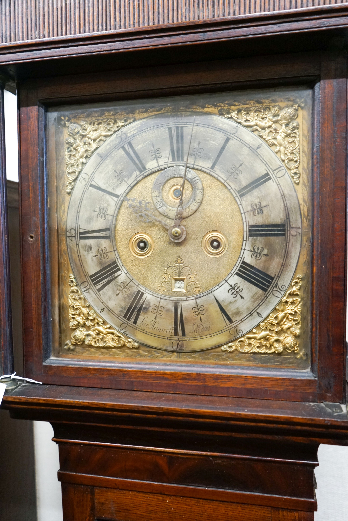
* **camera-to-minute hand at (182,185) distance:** 667 millimeters
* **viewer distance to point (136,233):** 682 millimeters
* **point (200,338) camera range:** 673 millimeters
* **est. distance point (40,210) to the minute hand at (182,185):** 182 millimeters
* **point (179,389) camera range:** 666 millimeters
